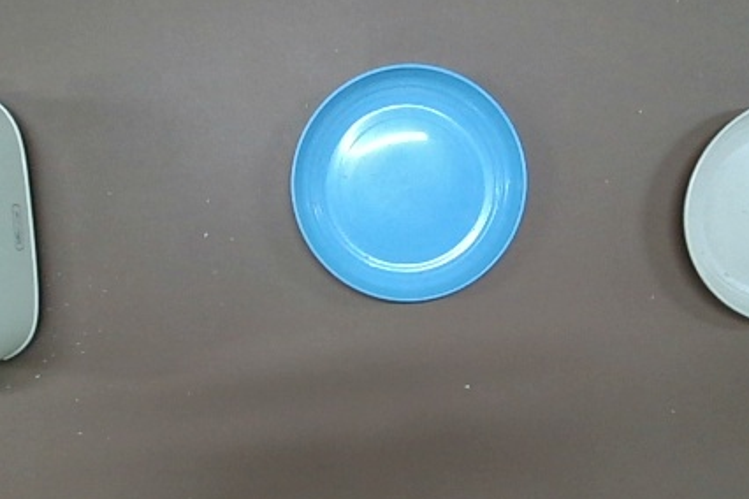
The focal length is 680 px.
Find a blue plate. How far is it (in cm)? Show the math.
Pixel: (412, 164)
Edge pixels: (409, 65), (409, 301)
Apparent size = 301 - 65 = 236 px
Real size ≈ 19.8 cm
Distance = focal length · real size / apparent size = 680 · 19.8 / 236 = 57.1 cm
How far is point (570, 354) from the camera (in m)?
0.616
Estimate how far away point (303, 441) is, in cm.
62.2
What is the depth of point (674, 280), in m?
0.609
